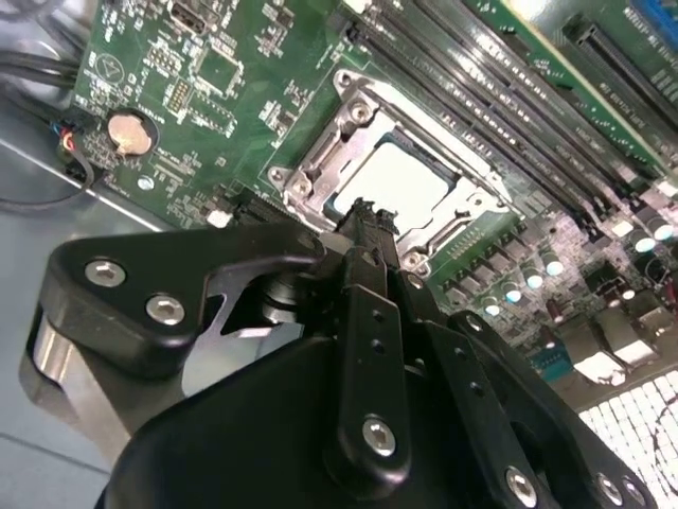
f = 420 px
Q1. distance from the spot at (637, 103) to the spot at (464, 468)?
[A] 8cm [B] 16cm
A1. B

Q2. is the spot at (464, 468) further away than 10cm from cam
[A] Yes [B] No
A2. B

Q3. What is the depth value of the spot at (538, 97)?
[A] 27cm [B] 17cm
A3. B

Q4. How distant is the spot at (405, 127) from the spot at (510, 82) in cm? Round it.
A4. 4cm.

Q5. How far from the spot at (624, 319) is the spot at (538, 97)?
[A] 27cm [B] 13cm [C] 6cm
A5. B

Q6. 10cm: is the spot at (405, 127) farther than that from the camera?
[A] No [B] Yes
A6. B

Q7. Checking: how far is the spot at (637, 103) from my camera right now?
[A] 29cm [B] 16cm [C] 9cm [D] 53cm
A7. B

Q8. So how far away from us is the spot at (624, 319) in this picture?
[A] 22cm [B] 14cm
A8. A

